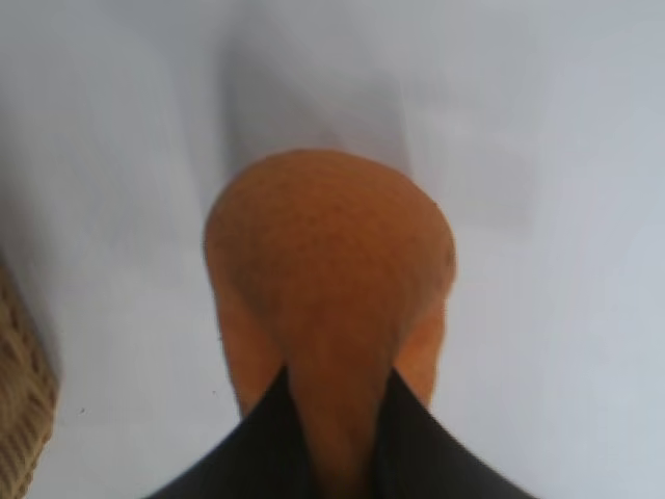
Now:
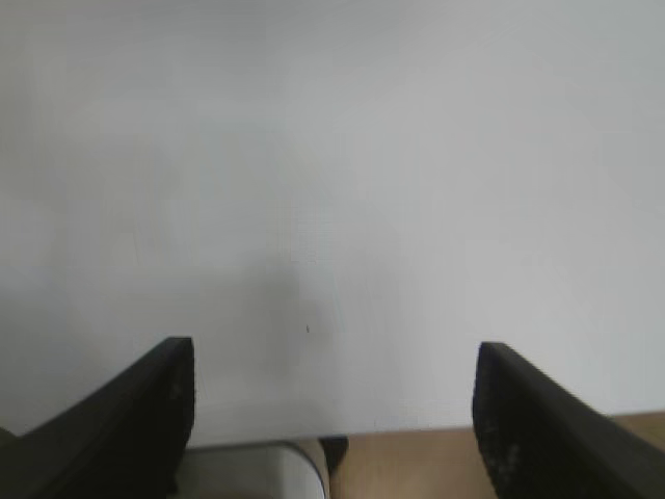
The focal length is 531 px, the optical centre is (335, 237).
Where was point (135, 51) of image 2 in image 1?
out of view
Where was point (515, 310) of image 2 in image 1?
out of view
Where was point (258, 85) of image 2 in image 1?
out of view
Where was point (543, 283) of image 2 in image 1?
out of view
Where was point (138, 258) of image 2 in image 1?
out of view
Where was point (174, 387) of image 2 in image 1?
on the gripper
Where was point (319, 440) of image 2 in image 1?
out of view
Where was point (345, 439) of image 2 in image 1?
out of view
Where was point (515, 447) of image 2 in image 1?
on the gripper
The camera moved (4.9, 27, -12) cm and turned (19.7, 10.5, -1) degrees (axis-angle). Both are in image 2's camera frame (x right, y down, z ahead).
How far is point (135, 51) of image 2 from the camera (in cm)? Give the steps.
In image 1: out of view, so can't triangulate
Estimated depth ~ 26.5 cm
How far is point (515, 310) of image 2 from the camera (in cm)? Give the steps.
In image 1: out of view, so can't triangulate
Estimated depth ~ 26.1 cm
